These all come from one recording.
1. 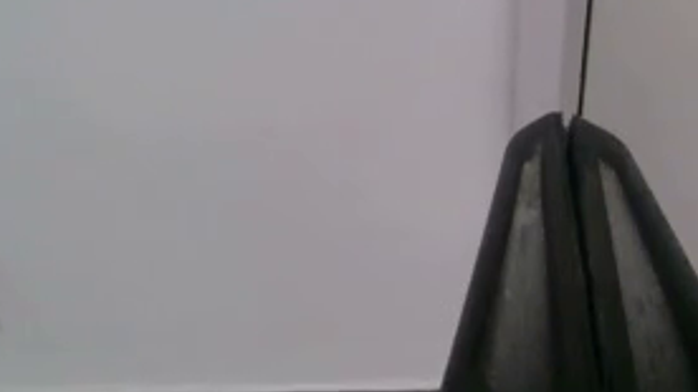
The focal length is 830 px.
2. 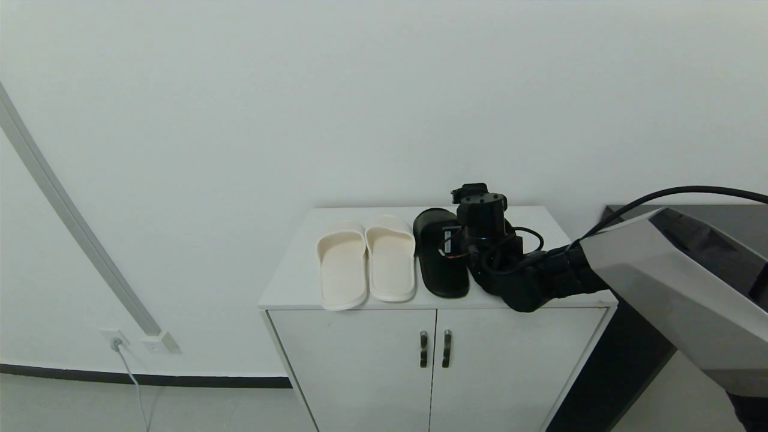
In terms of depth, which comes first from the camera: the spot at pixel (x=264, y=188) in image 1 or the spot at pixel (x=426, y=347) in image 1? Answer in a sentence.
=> Comparing how far the spot at pixel (x=264, y=188) in image 1 and the spot at pixel (x=426, y=347) in image 1 are from the camera, the nearer is the spot at pixel (x=264, y=188) in image 1.
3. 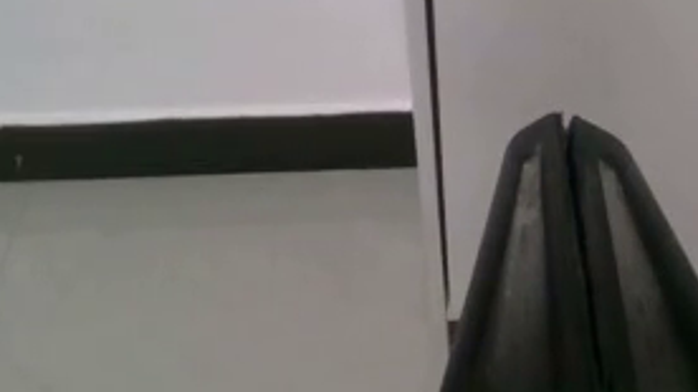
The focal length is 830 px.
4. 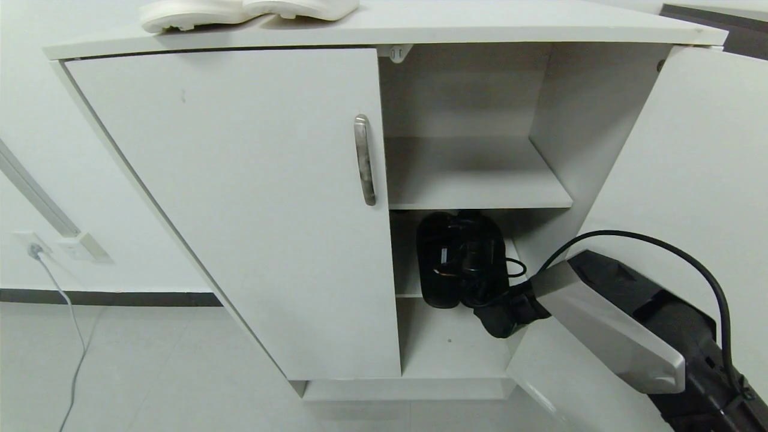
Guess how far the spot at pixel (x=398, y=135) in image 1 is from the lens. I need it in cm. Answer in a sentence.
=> The distance between the camera and the spot at pixel (x=398, y=135) in image 1 comes out to 63.9 centimetres.
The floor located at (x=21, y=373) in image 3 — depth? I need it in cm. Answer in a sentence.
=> The floor located at (x=21, y=373) in image 3 lies at roughly 63.5 centimetres from the camera.
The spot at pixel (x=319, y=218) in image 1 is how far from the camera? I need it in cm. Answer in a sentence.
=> Seen from the camera, the spot at pixel (x=319, y=218) in image 1 lies at a depth of 70.4 centimetres.
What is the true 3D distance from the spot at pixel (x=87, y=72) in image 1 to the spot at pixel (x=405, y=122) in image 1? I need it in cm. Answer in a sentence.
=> The distance of the spot at pixel (x=87, y=72) in image 1 from the spot at pixel (x=405, y=122) in image 1 is about 23.0 centimetres.
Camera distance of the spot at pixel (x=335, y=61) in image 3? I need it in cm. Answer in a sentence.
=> The camera is separated from the spot at pixel (x=335, y=61) in image 3 by 63.3 centimetres.
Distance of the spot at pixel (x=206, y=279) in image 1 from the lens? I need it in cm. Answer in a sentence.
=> The spot at pixel (x=206, y=279) in image 1 sits 76.4 centimetres from the camera.
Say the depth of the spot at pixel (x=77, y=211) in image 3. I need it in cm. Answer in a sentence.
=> Along the camera's viewing axis, the spot at pixel (x=77, y=211) in image 3 is 71.1 centimetres out.
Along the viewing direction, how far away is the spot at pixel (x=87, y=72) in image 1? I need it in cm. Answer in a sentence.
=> Measured from the camera, the spot at pixel (x=87, y=72) in image 1 is 62.7 centimetres away.
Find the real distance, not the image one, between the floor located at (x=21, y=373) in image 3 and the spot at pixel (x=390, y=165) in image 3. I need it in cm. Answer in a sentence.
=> The distance separating the floor located at (x=21, y=373) in image 3 and the spot at pixel (x=390, y=165) in image 3 is roughly 31.0 centimetres.
